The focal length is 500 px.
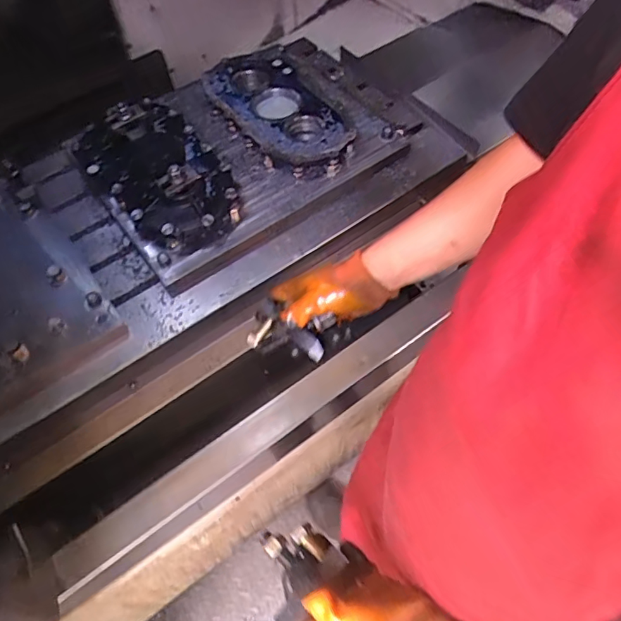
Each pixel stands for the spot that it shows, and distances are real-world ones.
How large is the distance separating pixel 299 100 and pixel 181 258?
18.14 inches

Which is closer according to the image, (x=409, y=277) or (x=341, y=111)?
(x=409, y=277)

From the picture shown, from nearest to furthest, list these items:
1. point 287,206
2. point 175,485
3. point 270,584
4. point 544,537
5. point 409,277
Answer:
point 544,537
point 409,277
point 175,485
point 287,206
point 270,584

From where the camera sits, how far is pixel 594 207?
10.35 inches

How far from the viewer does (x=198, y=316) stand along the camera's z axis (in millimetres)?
913

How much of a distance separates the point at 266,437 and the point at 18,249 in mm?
623

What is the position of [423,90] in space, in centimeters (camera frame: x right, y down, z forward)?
(30.5, -59.1, 135.2)

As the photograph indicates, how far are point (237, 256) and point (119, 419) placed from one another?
1.244ft

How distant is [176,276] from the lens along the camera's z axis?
931mm

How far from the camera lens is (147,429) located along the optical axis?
95.2cm

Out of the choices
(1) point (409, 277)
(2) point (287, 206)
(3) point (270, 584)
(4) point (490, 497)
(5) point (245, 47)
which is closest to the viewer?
(4) point (490, 497)

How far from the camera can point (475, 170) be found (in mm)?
527

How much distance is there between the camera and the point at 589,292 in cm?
25.0

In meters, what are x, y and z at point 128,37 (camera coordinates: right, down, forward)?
(-0.662, -0.992, 1.809)

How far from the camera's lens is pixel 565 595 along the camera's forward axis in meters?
0.23

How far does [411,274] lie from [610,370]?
0.35 m

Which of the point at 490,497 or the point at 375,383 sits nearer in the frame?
the point at 490,497

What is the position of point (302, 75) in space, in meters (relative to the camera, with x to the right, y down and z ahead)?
(-0.018, -0.546, 1.164)

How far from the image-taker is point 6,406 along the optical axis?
0.83 meters

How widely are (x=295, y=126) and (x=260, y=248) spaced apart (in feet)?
0.98

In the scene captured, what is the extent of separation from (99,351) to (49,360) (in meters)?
0.08

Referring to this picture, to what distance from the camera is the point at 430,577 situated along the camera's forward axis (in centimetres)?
43.5

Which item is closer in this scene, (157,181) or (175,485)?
(175,485)
